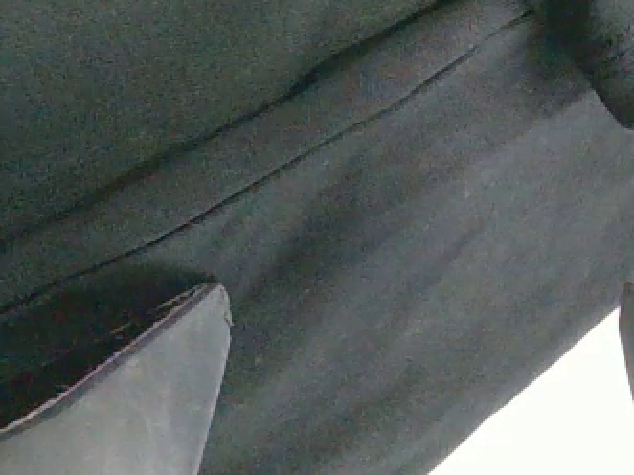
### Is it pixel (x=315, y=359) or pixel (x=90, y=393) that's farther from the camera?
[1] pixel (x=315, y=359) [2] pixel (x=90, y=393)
[1]

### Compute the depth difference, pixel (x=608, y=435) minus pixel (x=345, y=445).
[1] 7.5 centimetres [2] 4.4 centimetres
[1]

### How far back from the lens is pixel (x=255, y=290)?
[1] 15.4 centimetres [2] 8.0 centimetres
[1]

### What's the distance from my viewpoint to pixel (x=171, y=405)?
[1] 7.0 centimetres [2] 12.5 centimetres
[2]

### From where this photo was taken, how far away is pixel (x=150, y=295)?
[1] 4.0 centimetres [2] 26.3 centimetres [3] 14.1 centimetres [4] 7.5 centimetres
[3]

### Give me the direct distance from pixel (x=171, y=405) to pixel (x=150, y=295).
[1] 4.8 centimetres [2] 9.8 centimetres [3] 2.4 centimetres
[3]

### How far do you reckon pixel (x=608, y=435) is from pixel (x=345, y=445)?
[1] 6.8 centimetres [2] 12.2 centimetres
[2]

